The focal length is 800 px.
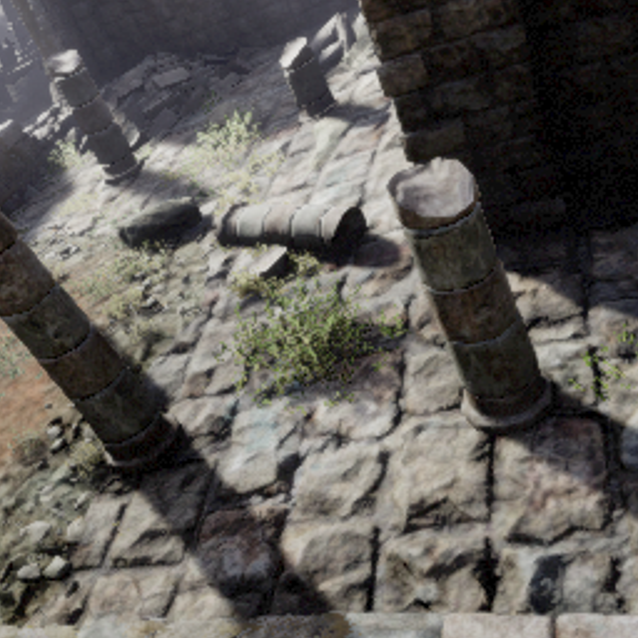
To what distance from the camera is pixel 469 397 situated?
6350 millimetres

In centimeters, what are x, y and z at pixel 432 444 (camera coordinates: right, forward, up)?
(91, 640, -101)

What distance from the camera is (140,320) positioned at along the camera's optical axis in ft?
31.3

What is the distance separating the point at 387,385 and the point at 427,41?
121 inches

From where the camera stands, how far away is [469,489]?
19.4 ft

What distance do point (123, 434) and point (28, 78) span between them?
70.5 feet

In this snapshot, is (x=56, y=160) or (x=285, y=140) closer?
(x=285, y=140)

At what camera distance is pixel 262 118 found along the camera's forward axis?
45.7 ft

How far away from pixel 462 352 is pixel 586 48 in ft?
10.7

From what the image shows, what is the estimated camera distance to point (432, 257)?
17.4 feet

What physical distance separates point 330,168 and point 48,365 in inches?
222

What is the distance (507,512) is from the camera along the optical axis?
222 inches

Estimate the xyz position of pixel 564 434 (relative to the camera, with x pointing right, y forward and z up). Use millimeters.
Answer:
(1847, 5989, -868)

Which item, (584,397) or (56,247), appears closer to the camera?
(584,397)

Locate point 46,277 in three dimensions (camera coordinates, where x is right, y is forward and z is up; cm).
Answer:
(-221, 647, 34)

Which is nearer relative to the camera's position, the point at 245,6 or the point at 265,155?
the point at 265,155

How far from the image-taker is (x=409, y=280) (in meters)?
8.31

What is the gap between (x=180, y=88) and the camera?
52.1 feet

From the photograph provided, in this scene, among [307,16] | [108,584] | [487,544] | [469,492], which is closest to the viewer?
[487,544]

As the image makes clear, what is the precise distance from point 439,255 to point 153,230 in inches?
274

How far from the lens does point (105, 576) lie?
6607 millimetres

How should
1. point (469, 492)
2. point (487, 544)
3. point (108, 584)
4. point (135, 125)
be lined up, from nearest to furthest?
point (487, 544)
point (469, 492)
point (108, 584)
point (135, 125)

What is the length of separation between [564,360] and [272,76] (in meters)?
10.8
